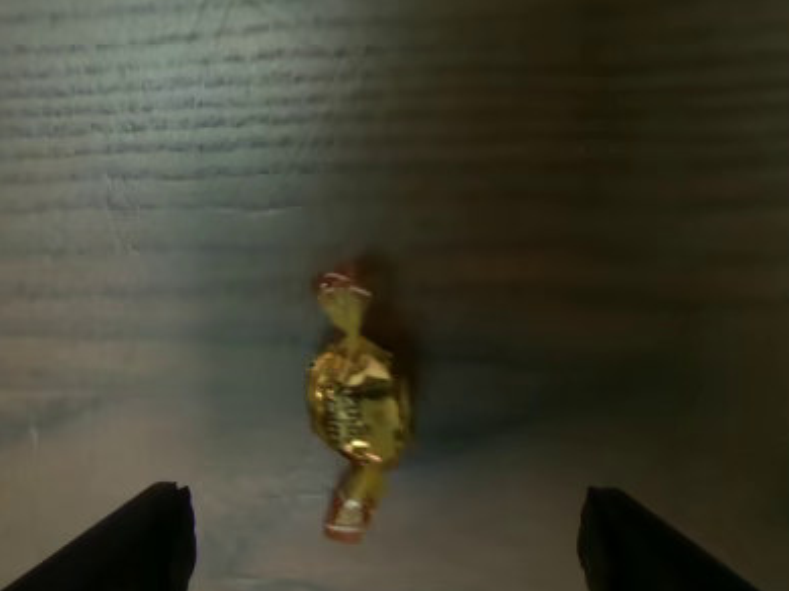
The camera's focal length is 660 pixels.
With respect to the gripper tips, the lateral displacement of the twist-ended gold foil candy is 1.0 cm to the left.
In this image, the depth of the twist-ended gold foil candy is roughly 13.4 cm.
